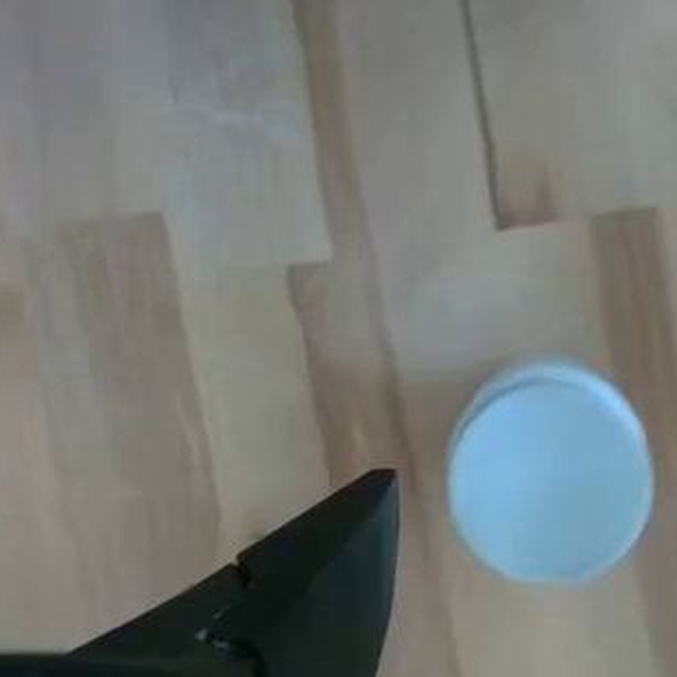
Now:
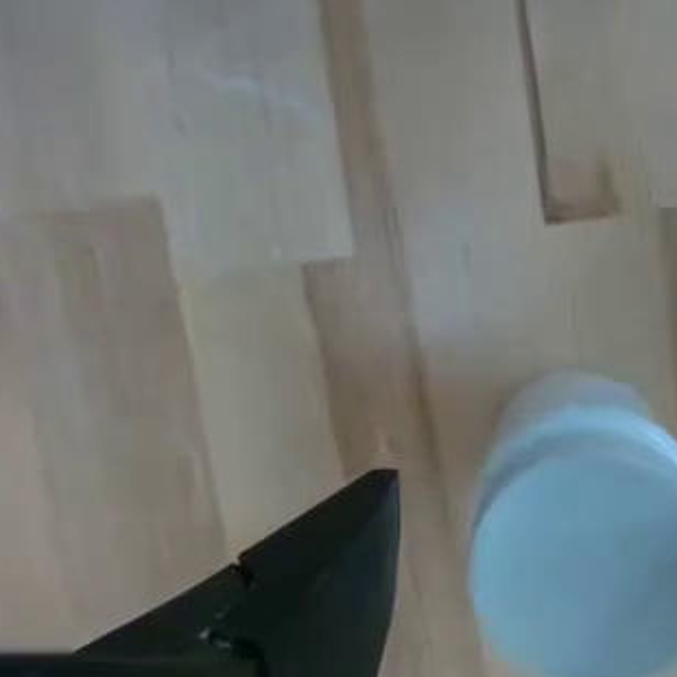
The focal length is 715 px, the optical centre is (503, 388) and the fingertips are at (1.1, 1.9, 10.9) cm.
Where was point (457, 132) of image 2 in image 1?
[420, 152]
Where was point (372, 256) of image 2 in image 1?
[349, 260]
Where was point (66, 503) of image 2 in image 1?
[75, 484]
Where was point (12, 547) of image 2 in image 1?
[24, 525]
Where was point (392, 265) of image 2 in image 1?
[365, 267]
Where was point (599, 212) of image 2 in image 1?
[540, 219]
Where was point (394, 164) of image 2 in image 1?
[366, 180]
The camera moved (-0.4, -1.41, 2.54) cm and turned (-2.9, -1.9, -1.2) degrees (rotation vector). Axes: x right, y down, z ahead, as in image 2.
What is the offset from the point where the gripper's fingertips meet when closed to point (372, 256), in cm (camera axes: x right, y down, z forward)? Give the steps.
In image 1: (349, 260)
Lens distortion: small
With the camera's turn undone = (349, 260) rotated by (2.9, 1.9, 1.2) degrees = (375, 220)
Disparity in y = 220 - 256 = -36 px
Pixels from centre = 220 - 388 = -168 px
Depth = (focal length × move down - pixels from centre × move ahead) / disparity = (715 × (-1.41) - (-168) × 2.54) / (-36) = (-1008.15 - (-426.72)) / (-36) = -581.43 / (-36) = 16.2 cm
Right of the camera = (x - centre x) × depth / focal length = (372 - 503) × 16.2 / 715 = -3.0 cm
Down from the camera = (y - centre y) × depth / focal length = (256 - 388) × 16.2 / 715 = -3.0 cm
From the fingertips = (right, down, depth) - fingertips = (-3.0, -3.0, 16.2) - (1.1, 1.9, 10.9) = (-4.1, -4.9, 5.3) cm
Between the fingers? no
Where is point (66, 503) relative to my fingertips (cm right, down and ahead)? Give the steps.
In image 1: (75, 484)
Lens distortion: small
With the camera's turn undone = (75, 484) rotated by (2.9, 1.9, 1.2) degrees = (107, 437)
Disparity in y = 437 - 503 = -66 px
Pixels from centre = 437 - 388 = 49 px
Depth = (focal length × move down - pixels from centre × move ahead) / disparity = (715 × (-1.41) - 49 × 2.54) / (-66) = (-1008.15 - 124.46) / (-66) = -1132.61 / (-66) = 17.2 cm
Right of the camera ≈ -10.7 cm
Down from the camera ≈ 2.8 cm
From the fingertips = (right, down, depth) - fingertips = (-10.7, 2.8, 17.2) - (1.1, 1.9, 10.9) = (-11.8, 0.9, 6.3) cm
Between the fingers? no
